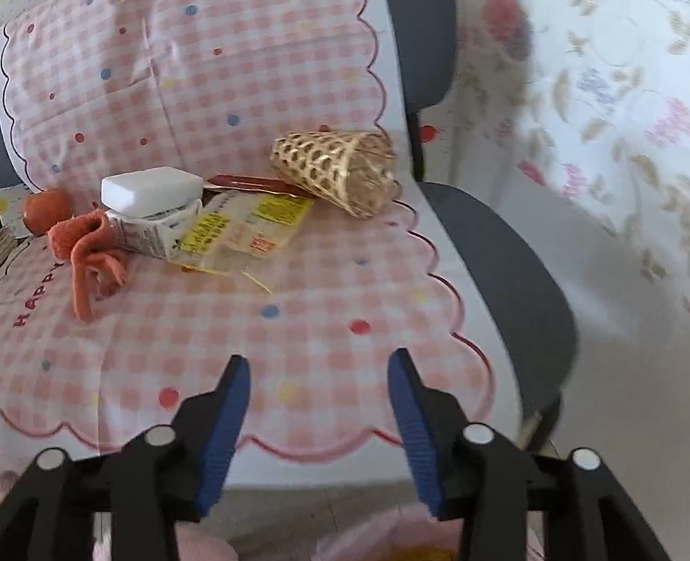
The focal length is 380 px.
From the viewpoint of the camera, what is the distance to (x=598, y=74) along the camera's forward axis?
14.65 inches

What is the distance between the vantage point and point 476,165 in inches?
29.33

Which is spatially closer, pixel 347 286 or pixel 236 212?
pixel 347 286

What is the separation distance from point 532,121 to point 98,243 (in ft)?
2.09

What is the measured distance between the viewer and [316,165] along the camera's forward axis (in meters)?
0.38

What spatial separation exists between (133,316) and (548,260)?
0.62m

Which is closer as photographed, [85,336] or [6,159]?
[85,336]

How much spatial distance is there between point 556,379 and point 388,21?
1.395 ft

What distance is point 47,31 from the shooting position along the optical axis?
315mm

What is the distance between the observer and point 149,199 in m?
0.33

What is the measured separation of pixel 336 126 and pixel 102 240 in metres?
0.31

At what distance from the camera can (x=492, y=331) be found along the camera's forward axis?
0.27 meters

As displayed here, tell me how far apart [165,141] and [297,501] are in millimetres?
617

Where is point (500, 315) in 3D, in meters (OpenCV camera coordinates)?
(0.122, 0.028, 0.278)

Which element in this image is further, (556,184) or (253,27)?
(556,184)

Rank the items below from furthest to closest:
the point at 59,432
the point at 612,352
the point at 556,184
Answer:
the point at 556,184
the point at 612,352
the point at 59,432

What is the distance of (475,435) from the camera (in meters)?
0.08

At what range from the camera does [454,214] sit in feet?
1.31

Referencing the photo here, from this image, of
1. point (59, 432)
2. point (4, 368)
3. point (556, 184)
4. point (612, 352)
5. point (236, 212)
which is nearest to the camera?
point (59, 432)

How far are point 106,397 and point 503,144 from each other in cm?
70.9

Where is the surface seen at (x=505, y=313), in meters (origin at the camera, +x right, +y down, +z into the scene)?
(0.127, 0.026, 0.280)

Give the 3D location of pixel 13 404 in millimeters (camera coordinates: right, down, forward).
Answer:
(-269, 105, 209)

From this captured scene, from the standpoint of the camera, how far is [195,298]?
0.31 meters
